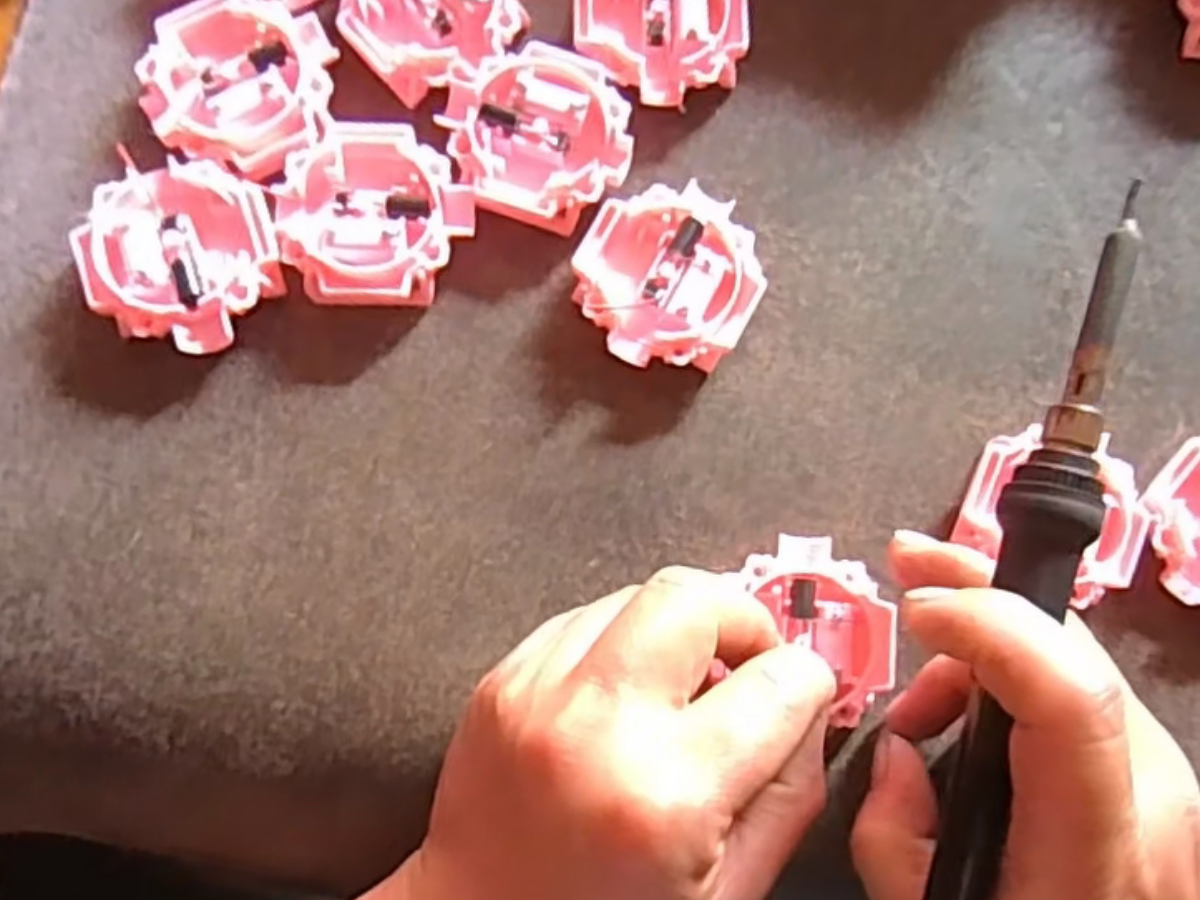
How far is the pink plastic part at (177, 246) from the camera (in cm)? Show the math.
Edges: (72, 258), (280, 258)
Real span ≈ 6.0 cm
Span in pixels = 280 − 72 = 208 px
Focal length ≈ 950 px
Distance = focal length × real span ÷ span in pixels = 950 × 6.0 ÷ 208 = 27.4 cm
